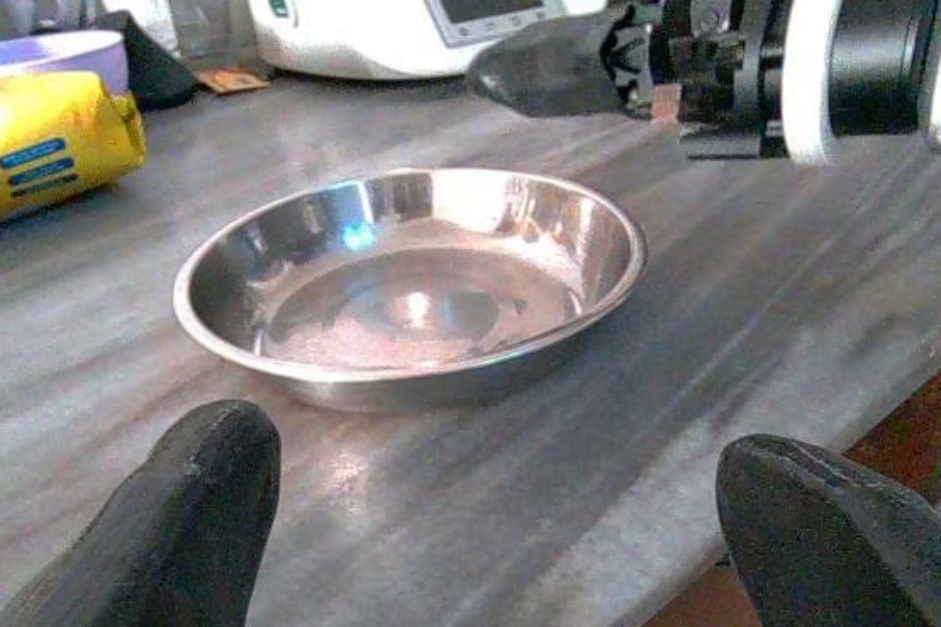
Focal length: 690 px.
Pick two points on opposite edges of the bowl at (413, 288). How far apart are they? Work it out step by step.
Physical span ≈ 14.3 cm
Endpoints: (177, 315), (645, 262)
Apparent span = √((645 - 177)² + (315 - 262)²) = 471 px
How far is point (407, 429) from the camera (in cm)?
19.5
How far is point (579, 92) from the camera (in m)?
0.235
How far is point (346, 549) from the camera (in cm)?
16.3
